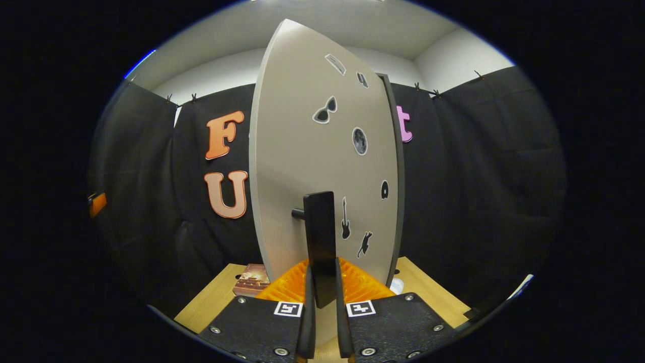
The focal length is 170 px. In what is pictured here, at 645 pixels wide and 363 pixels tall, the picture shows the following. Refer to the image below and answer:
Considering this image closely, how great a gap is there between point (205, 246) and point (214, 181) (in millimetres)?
228

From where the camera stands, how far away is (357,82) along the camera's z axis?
0.136 metres

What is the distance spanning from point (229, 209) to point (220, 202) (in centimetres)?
3.1

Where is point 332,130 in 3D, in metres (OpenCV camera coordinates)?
(0.008, -0.045, 0.121)

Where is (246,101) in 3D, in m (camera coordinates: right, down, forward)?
(-0.196, -0.236, 0.339)

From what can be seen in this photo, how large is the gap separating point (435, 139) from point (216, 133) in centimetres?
59.3

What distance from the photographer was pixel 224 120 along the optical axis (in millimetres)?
337

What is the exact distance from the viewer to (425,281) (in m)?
0.223

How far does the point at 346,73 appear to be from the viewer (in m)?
0.128

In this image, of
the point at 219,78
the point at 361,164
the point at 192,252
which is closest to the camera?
the point at 361,164

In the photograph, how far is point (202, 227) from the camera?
34.8 centimetres

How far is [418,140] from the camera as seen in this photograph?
37.0 cm

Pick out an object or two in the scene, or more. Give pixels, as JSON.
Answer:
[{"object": "cabinet door", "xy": [301, 152]}]

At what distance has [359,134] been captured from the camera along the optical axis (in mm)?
136

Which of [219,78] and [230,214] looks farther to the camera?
[219,78]

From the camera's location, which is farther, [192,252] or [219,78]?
[219,78]

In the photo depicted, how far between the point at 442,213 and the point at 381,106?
40.2 centimetres

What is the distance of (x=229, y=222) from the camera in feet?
1.148
